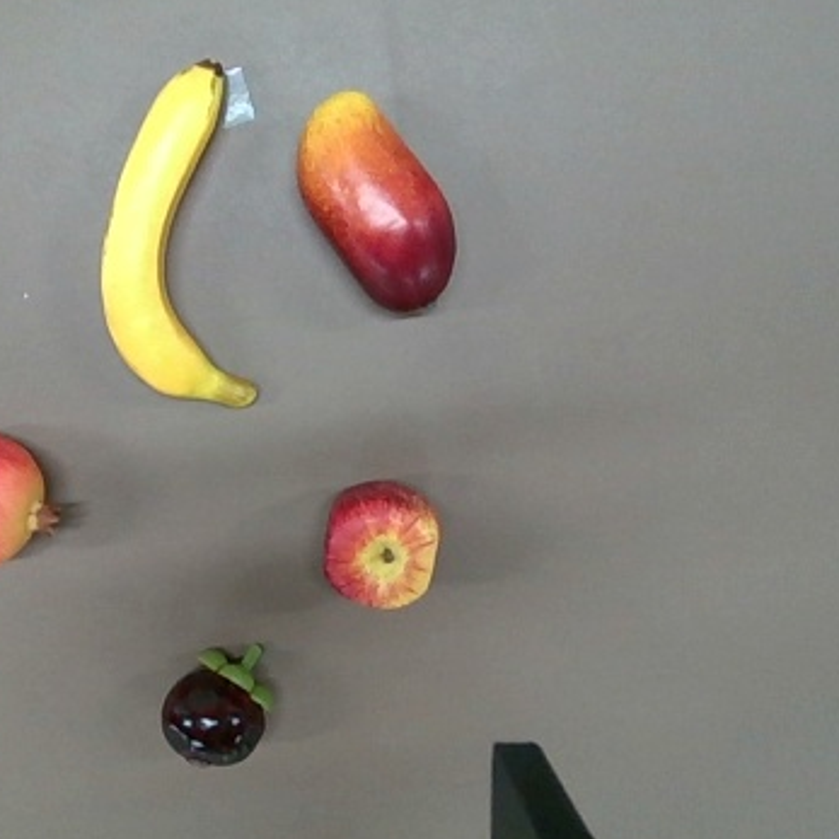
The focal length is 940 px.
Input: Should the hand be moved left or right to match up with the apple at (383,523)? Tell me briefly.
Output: Easy: right.
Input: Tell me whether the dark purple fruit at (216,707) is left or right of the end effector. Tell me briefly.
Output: Left, as far as I can tell.
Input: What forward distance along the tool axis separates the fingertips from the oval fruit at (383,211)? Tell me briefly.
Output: That'd be 32.8 cm.
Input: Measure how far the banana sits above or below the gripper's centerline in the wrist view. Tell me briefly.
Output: Estimate: 6.4 cm up.
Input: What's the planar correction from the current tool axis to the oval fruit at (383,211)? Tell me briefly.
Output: Shift 6.2 cm right and 13.7 cm up.
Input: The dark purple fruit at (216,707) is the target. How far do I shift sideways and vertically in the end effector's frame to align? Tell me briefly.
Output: Go 2.8 cm left and 14.0 cm down.
